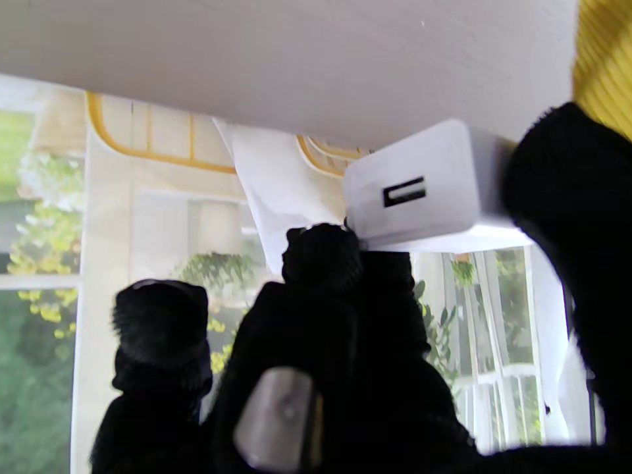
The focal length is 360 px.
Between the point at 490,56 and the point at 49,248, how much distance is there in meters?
0.476

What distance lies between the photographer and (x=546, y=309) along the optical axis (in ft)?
3.858

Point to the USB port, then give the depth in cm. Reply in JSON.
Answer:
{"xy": [403, 192], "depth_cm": 9.0}

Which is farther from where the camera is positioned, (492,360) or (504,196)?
(492,360)

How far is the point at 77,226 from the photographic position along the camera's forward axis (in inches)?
14.12

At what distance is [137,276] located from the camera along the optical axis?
1.288 feet

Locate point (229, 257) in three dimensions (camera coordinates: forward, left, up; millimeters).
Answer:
(475, 116, -28)

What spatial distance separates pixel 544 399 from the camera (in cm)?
108.1

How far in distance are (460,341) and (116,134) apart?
0.803 metres

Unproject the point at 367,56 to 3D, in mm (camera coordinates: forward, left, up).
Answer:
(345, -48, 173)

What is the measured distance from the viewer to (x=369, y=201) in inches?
3.84

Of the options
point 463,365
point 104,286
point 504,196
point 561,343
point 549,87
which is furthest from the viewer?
point 561,343

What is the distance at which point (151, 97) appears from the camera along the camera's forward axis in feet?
1.277

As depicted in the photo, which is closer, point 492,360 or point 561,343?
point 492,360

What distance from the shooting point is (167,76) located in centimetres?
35.2

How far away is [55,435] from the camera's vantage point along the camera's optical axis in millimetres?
322

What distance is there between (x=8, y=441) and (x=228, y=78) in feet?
1.304

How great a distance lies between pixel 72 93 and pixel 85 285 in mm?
208
